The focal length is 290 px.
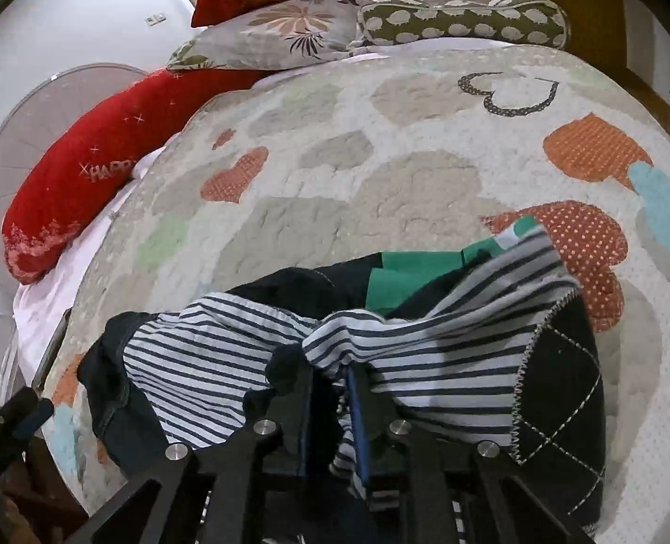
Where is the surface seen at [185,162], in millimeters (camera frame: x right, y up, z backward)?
(-237, 182, -395)

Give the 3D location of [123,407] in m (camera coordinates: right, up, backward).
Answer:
(-0.136, -0.084, -0.133)

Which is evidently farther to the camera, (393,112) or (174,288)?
(393,112)

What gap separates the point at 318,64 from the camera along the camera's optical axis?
1.536 feet

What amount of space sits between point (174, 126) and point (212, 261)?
53.6 cm

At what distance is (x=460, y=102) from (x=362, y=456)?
0.982 feet

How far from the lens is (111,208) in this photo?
516 millimetres

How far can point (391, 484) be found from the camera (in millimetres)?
56

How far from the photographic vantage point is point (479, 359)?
88 millimetres

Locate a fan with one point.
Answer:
[18,161]

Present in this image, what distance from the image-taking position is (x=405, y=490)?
0.169 feet

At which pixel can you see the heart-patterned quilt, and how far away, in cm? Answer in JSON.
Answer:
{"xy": [402, 185], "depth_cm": 19.1}

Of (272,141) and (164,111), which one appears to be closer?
(272,141)

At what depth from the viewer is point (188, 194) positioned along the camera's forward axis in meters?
0.319

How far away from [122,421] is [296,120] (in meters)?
0.347

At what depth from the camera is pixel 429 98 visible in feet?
0.824

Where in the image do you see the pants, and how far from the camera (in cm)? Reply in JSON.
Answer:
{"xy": [426, 349], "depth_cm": 9.7}

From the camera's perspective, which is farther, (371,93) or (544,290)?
(371,93)

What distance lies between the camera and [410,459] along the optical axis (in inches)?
2.28

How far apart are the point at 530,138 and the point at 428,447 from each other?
0.233m
